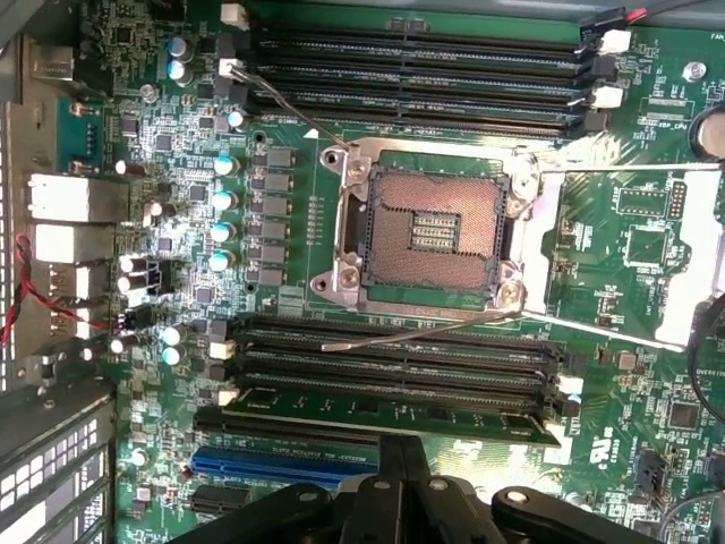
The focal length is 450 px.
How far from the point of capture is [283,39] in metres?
0.19

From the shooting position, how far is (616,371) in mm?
200

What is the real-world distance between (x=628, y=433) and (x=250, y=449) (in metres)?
0.18

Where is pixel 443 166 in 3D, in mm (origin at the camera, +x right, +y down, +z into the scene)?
(35, -48, 193)

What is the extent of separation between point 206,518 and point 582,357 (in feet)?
0.63

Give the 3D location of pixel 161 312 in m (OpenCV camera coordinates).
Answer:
(-0.094, 0.016, 0.208)

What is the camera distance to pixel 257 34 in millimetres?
180

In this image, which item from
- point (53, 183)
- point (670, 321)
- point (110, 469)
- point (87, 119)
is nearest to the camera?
point (670, 321)

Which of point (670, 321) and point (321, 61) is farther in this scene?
point (321, 61)

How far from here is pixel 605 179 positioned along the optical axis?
0.624ft

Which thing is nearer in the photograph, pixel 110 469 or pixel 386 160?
pixel 386 160

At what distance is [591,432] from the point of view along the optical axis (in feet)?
0.67

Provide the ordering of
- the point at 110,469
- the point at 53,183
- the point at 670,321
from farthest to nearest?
the point at 110,469 → the point at 53,183 → the point at 670,321

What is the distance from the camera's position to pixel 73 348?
7.97 inches

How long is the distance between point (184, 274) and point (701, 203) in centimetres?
23.0

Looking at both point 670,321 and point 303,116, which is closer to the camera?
point 670,321

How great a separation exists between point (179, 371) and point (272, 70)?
5.62 inches

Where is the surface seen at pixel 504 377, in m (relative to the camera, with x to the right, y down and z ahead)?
(0.065, 0.046, 0.201)

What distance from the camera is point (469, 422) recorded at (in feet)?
0.62

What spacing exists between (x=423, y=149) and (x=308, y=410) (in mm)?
122

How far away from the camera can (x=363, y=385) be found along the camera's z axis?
0.671ft

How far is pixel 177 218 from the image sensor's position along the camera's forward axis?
7.97 inches

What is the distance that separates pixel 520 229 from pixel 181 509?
0.21 metres
